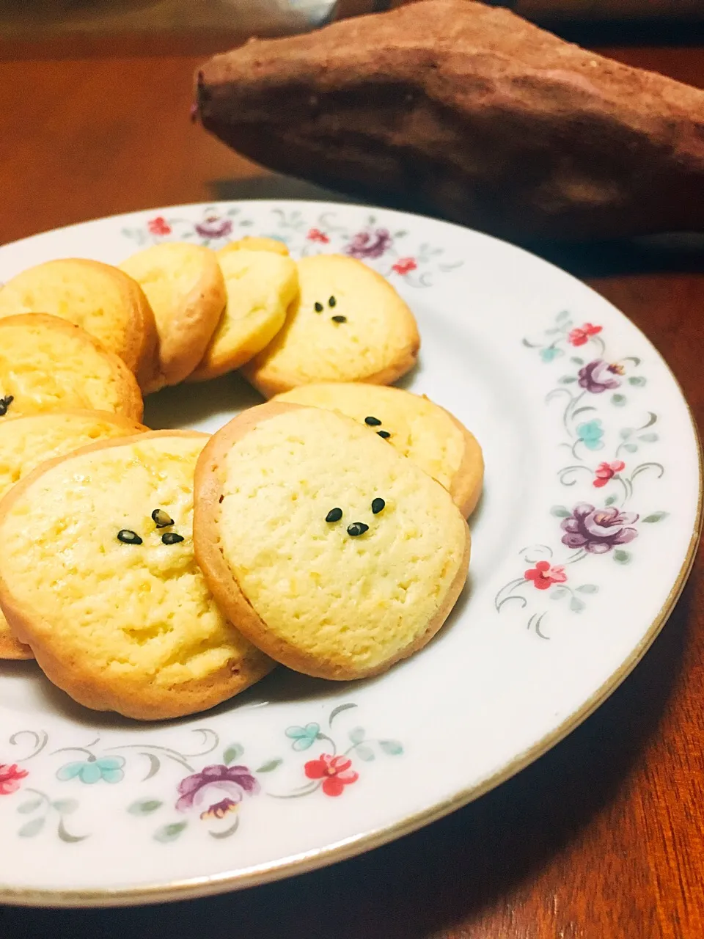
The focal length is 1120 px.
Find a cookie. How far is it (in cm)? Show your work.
Pixel: (327, 541)
Opposite edges: (214, 436), (432, 634)
Size in the image = √((432 − 214)² + (634 − 436)²) = 294 px
Real size ≈ 5.0 cm
Depth = focal length × real size ÷ size in the image = 1120 × 5.0 ÷ 294 = 19.0 cm
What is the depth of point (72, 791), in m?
0.169
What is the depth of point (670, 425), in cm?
22.1
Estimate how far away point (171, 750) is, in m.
0.176
